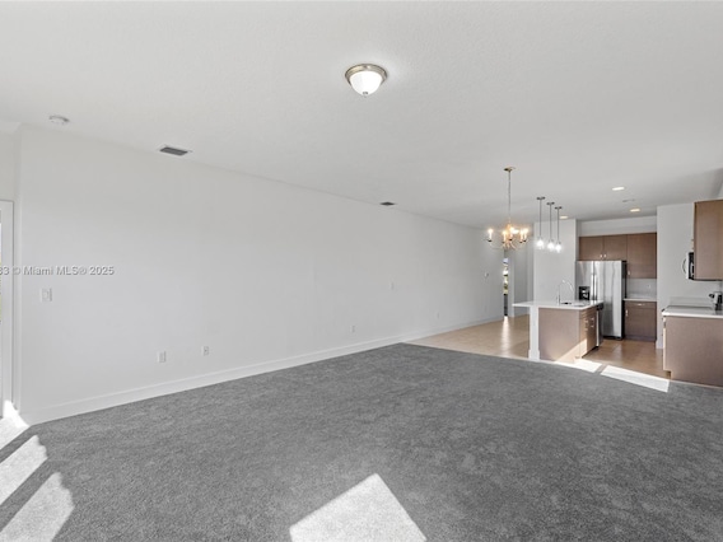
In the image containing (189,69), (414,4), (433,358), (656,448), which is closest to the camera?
(414,4)

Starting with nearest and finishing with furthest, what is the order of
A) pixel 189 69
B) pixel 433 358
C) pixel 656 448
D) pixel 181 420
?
pixel 189 69, pixel 656 448, pixel 181 420, pixel 433 358

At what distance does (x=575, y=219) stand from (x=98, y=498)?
938 centimetres

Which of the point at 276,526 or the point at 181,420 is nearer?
the point at 276,526

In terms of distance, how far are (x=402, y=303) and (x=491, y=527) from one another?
592 cm

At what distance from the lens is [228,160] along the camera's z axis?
4.63 meters

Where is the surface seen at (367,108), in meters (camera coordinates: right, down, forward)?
(0.05, -1.30, 3.18)

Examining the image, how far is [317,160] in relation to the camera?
462 centimetres

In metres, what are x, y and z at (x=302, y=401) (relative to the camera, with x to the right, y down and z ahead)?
(-0.63, 1.38, 4.18)

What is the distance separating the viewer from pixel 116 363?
408cm

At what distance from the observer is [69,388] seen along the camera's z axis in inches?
149

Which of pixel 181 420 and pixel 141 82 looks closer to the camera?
pixel 141 82

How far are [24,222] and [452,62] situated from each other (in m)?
3.88

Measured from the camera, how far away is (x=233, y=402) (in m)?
4.13

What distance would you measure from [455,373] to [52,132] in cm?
524

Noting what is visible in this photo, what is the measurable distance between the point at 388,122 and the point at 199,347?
3.37 m

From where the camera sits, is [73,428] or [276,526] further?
[73,428]

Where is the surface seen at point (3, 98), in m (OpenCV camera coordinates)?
(-2.75, -1.32, 3.00)

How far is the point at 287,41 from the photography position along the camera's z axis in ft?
7.40

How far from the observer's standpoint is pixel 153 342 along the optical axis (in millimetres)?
4352

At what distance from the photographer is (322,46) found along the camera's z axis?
2303mm

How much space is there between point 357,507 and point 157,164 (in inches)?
158

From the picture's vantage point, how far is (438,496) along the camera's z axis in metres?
2.38
